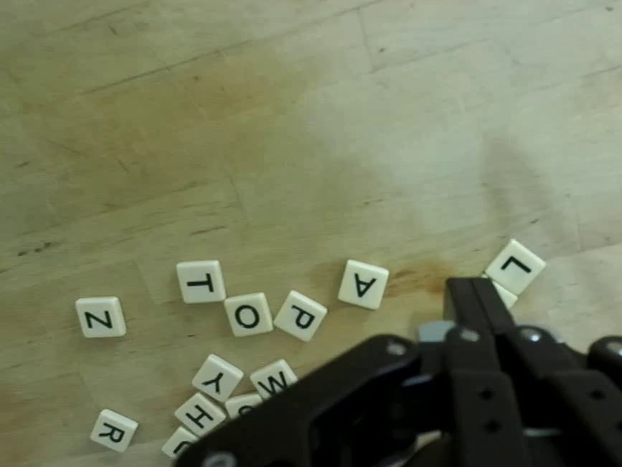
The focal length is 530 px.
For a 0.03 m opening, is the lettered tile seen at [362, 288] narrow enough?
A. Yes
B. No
A. Yes
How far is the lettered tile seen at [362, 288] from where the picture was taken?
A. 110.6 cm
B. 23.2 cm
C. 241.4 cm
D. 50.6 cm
B. 23.2 cm
